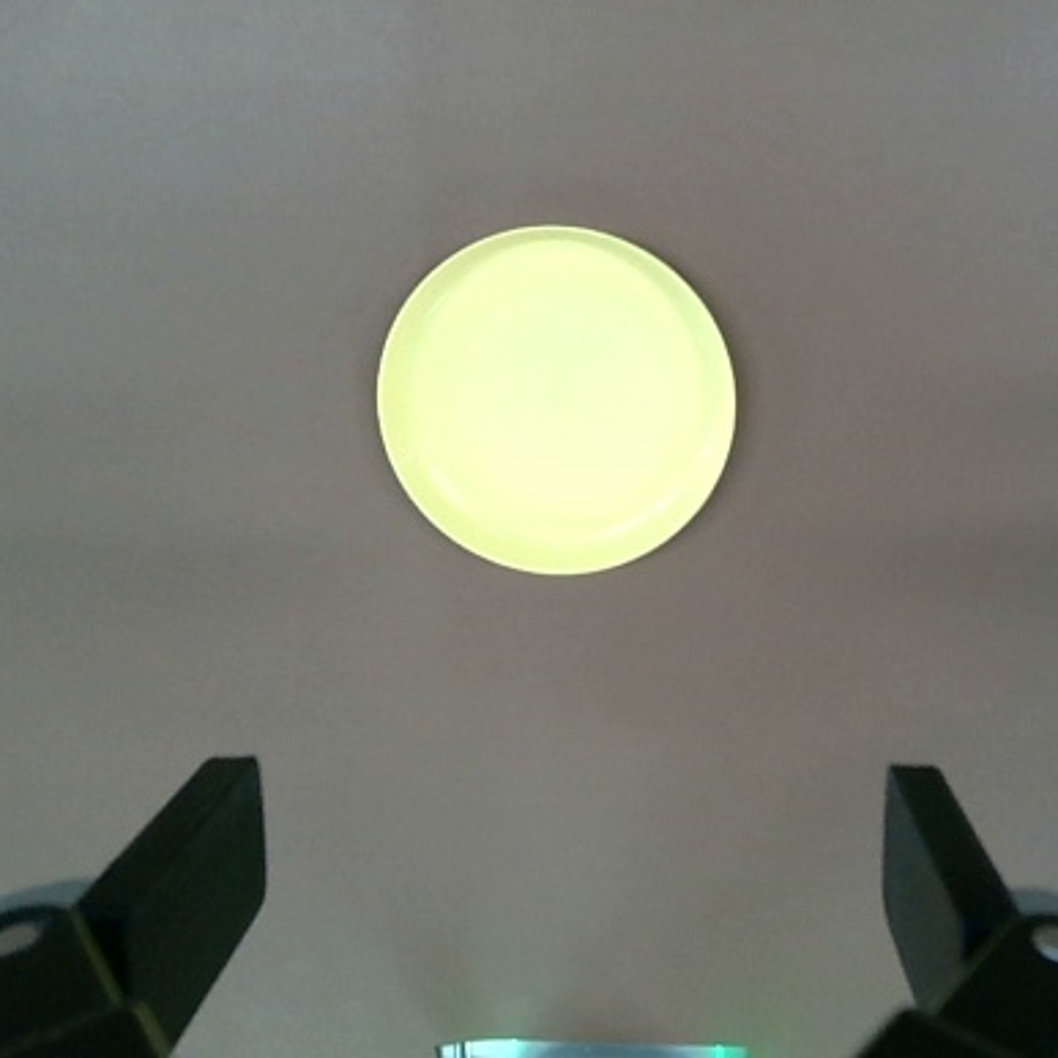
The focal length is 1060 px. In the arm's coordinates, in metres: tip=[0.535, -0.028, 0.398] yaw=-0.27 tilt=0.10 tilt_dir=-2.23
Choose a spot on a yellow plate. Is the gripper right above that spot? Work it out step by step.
Yellow plate: pixel (556, 403)
Going straight down, the gripper lands at: (655, 360)
Offset right in the picture ≈ -0.053 m
Offset up in the picture ≈ -0.022 m
Picture right, in the arm's axes = (cos(yaw), sin(yaw)) = (cos(-0.27), sin(-0.27)) = (0.964, -0.267)
Picture up, in the arm's axes = (-sin(yaw), cos(yaw)) = (0.267, 0.964)
Move = offset right × picture right + offset up × picture up = -0.053 × (0.964, -0.267) + (-0.022) × (0.267, 0.964) = (-0.057, -0.007) m
Target = tip + move = (0.535, -0.028) + (-0.057, -0.007) = (0.478, -0.035) m
Distance to move = √((-0.057)² + (-0.007)²) = 0.057 m
Lined up (within 0.02 m)? 0.057 ≥ 0.02, so no
